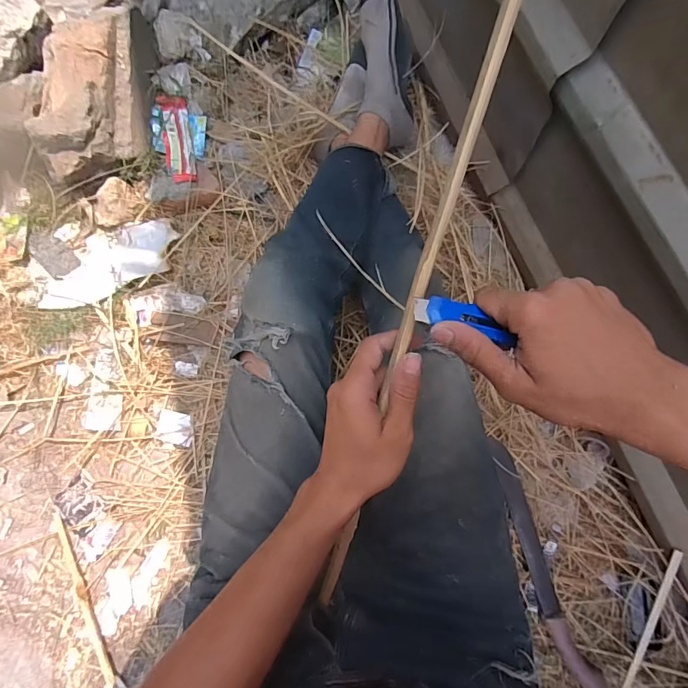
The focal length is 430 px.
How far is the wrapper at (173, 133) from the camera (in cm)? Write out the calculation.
Edges: (169, 95), (183, 183)
Real size ≈ 18.1 cm
Size in pixels = √((183 − 169)² + (183 − 95)²) = 89 px
Depth = focal length × real size / size in pixels = 430 × 18.1 / 89 = 87.4 cm
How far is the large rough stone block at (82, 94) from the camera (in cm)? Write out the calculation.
Edges: (94, 11), (93, 176)
Real size ≈ 31.6 cm
Size in pixels = √((94 − 93)² + (176 − 11)²) = 165 px
Depth = focal length × real size / size in pixels = 430 × 31.6 / 165 = 82.4 cm
